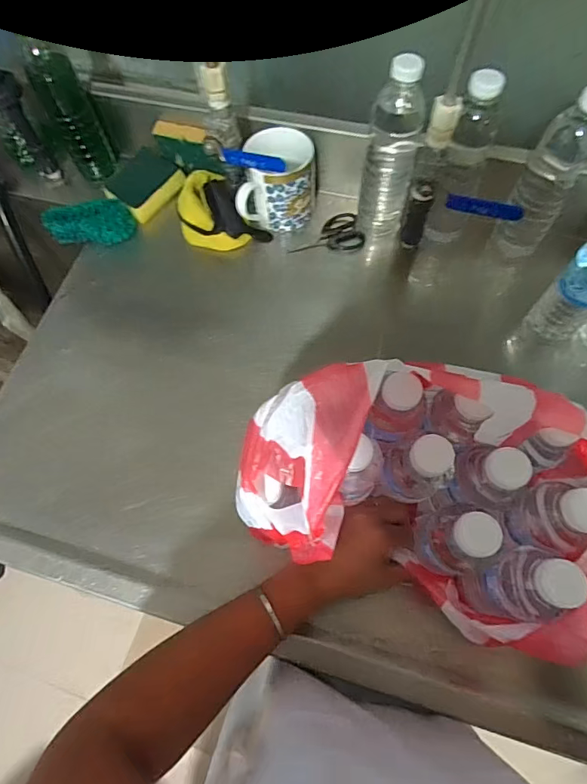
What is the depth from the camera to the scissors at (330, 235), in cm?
63.6
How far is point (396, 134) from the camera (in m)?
0.526
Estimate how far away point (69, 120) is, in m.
0.620
